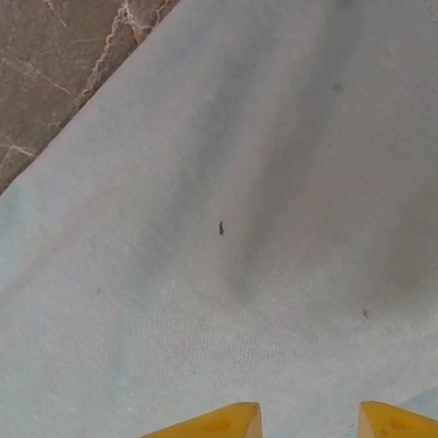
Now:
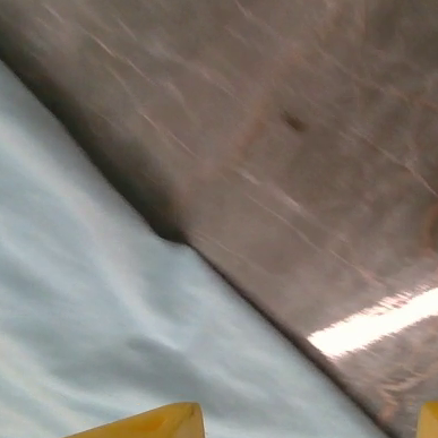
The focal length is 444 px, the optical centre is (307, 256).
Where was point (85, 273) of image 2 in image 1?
out of view
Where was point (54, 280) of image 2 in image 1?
out of view
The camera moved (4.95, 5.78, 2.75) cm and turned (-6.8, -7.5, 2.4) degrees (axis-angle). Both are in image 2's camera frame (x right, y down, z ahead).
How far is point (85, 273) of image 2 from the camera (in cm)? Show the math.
Same point in image 1: out of view, so can't triangulate
Depth ≈ 15.6 cm
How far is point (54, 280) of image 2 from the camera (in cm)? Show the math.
Same point in image 1: out of view, so can't triangulate
Depth ≈ 16.0 cm
